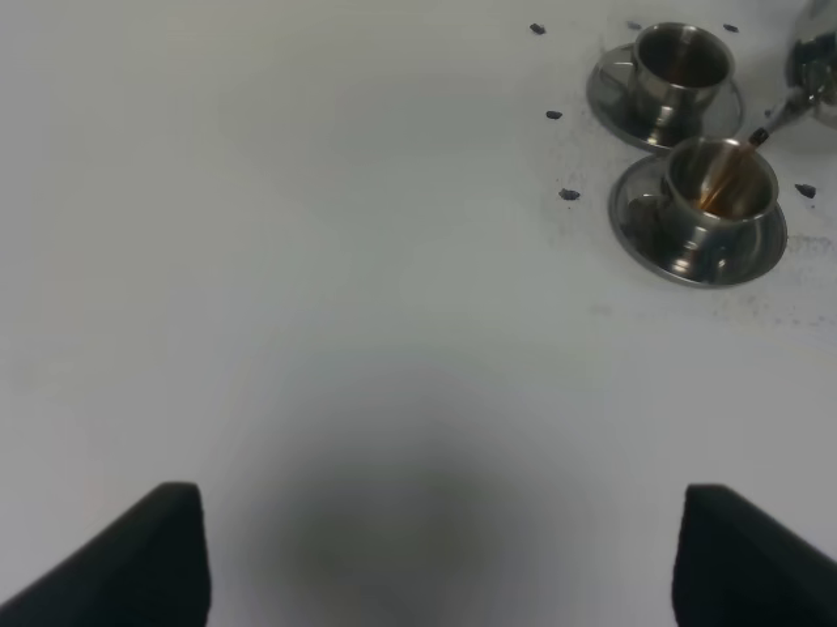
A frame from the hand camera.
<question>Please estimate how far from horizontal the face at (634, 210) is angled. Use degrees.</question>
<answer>41 deg</answer>
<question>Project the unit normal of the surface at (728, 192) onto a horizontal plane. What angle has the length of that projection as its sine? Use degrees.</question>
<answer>52 deg</answer>
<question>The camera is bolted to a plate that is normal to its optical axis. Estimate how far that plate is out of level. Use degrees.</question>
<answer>33 deg</answer>
